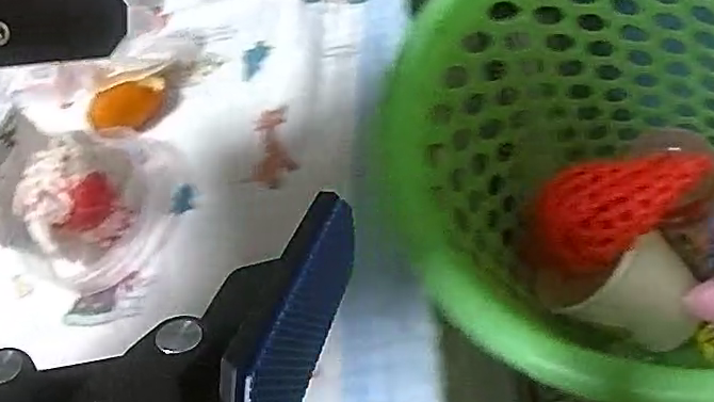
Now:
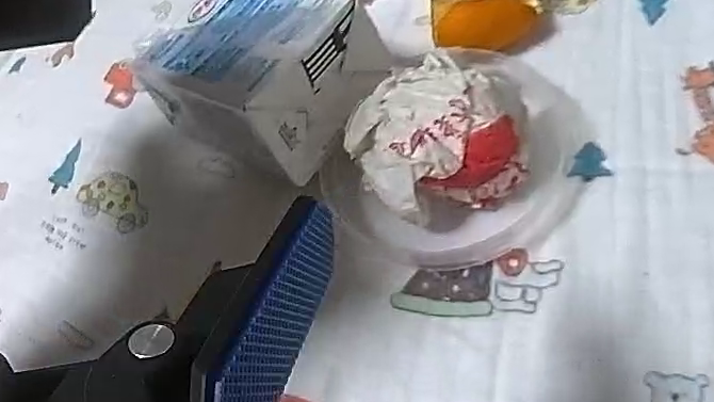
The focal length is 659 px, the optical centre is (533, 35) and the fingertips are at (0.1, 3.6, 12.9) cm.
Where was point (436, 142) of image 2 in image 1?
[52, 198]
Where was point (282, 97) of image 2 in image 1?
out of view
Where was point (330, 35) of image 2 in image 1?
[0, 136]
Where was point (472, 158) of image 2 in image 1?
[78, 206]
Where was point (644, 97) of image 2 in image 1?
[229, 142]
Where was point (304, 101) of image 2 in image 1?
out of view
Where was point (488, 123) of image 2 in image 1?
[80, 178]
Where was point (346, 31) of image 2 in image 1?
[13, 131]
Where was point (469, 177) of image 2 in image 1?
[81, 221]
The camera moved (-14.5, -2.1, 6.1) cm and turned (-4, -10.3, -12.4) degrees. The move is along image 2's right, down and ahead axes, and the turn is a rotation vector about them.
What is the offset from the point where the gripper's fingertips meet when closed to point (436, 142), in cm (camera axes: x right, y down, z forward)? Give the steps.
Same point in image 1: (52, 198)
Lens distortion: too large to triangulate
Depth by eye ≈ 20.1 cm
Right of the camera = (x − centre x) × depth / focal length = (436 − 533) × 20.1 / 659 = -3.0 cm
Down from the camera = (y − centre y) × depth / focal length = (142 − 35) × 20.1 / 659 = 3.3 cm
From the fingertips = (right, down, depth) − fingertips = (-3.0, 3.3, 20.1) − (0.1, 3.6, 12.9) = (-3.1, -0.3, 7.2) cm
Between the fingers? no
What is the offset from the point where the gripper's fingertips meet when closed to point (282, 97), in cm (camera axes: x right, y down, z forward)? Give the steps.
Same point in image 1: out of view, so can't triangulate
Depth by eye ≈ 21.1 cm
Right of the camera ≈ -8.5 cm
Down from the camera ≈ 2.1 cm
From the fingertips = (right, down, depth) − fingertips = (-8.5, 2.1, 21.1) − (0.1, 3.6, 12.9) = (-8.6, -1.5, 8.2) cm
Between the fingers? no
